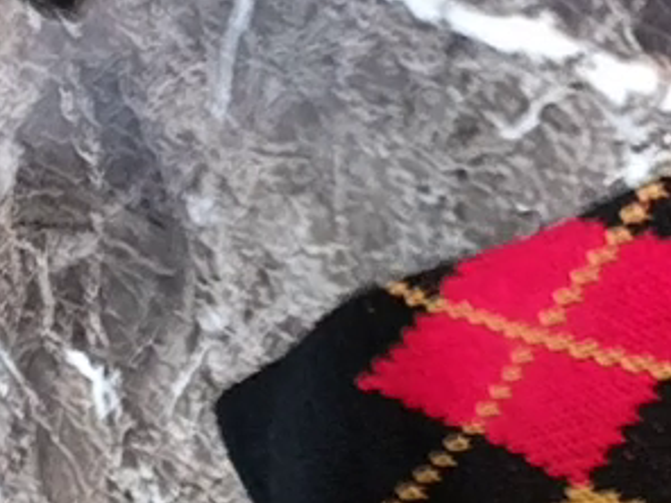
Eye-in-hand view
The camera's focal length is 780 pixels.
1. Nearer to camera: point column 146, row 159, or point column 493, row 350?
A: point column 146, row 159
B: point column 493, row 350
B: point column 493, row 350
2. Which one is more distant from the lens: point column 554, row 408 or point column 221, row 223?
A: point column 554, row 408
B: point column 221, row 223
B: point column 221, row 223
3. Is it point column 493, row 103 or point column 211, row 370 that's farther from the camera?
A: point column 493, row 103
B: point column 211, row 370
B: point column 211, row 370
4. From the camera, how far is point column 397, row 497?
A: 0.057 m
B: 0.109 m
B: 0.109 m
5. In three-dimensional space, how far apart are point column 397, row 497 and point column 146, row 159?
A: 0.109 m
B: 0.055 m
A: 0.109 m
